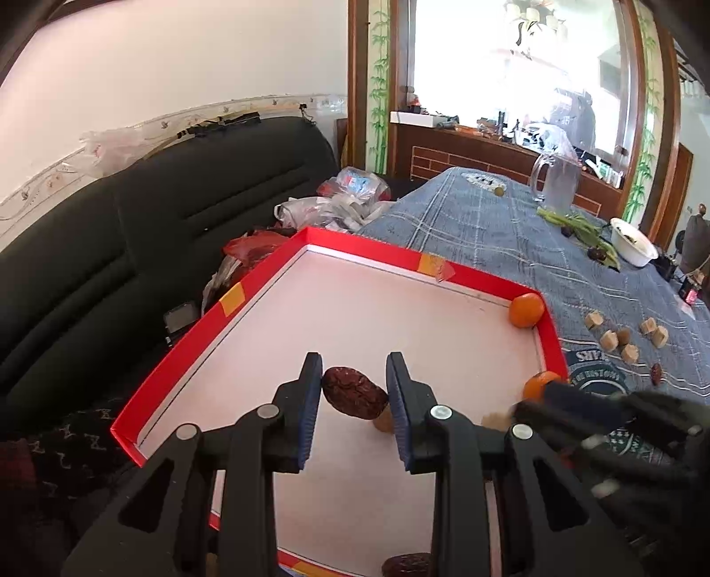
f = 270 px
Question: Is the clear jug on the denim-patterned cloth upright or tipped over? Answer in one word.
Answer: Upright

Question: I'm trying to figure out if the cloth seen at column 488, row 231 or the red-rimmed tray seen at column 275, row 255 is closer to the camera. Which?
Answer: The red-rimmed tray

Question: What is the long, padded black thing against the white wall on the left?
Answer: It is a black sofa.

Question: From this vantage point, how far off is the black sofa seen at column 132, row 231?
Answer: 54.6 centimetres

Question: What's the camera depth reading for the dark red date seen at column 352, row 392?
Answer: 10.5 centimetres

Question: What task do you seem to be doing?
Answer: Moving small food items

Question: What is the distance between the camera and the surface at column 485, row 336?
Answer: 21.0 centimetres

